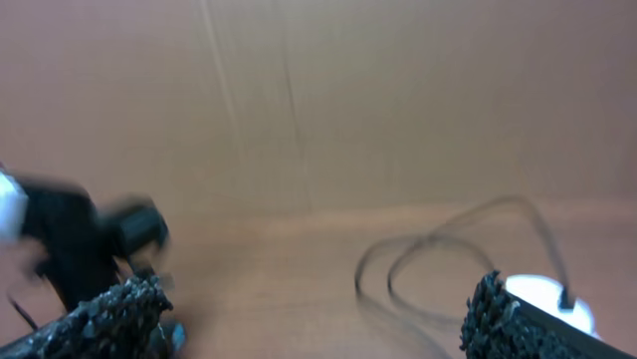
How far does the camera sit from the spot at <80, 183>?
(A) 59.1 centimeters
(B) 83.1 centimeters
B
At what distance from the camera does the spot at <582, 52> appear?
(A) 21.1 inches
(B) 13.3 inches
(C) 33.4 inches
A
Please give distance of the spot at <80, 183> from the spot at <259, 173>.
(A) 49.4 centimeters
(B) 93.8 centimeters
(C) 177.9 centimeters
A
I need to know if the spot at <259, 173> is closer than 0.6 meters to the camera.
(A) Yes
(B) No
B
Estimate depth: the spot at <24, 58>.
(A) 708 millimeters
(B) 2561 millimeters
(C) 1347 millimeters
A
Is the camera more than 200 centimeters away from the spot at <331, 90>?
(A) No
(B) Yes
A
